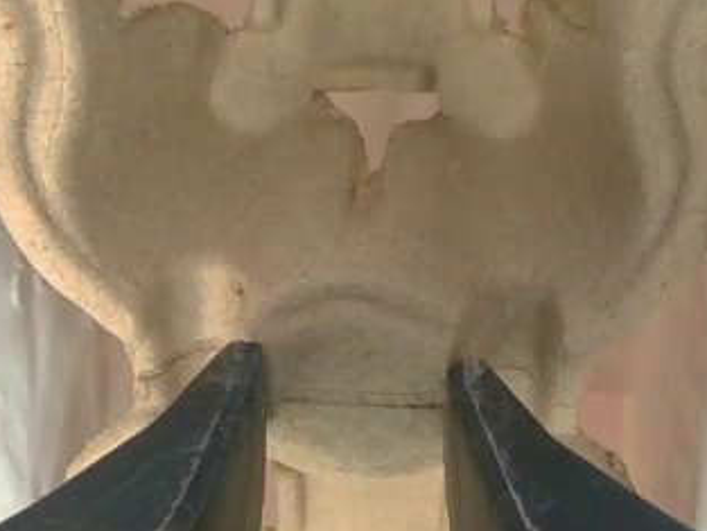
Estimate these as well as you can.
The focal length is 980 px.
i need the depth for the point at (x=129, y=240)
roughly 5.8 inches

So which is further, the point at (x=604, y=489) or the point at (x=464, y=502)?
the point at (x=464, y=502)

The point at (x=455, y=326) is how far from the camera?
roughly 5.9 inches

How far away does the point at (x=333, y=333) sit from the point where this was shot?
roughly 6.0 inches

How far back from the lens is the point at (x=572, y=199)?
roughly 5.7 inches

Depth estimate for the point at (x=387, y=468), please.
roughly 6.2 inches

